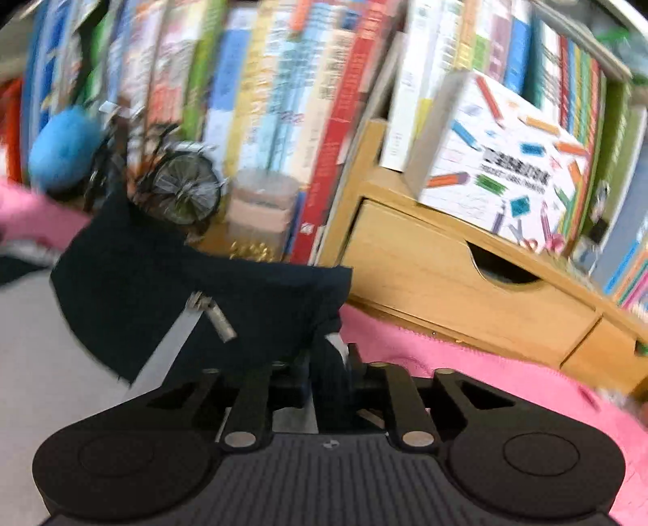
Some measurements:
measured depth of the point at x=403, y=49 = 178 millimeters
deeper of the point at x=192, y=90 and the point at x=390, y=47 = the point at x=192, y=90
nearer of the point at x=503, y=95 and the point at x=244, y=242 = the point at x=503, y=95
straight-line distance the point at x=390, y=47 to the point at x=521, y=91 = 121 millimeters
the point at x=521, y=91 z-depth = 175 millimeters
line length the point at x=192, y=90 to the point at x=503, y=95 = 224 millimeters
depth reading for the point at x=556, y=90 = 164 millimeters
